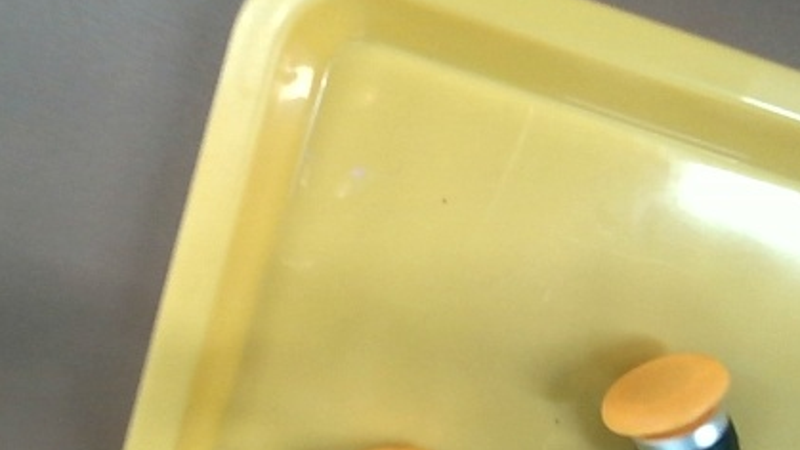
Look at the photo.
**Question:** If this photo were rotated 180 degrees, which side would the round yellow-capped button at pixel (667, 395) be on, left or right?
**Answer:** left

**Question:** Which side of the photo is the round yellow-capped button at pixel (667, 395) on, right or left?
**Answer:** right

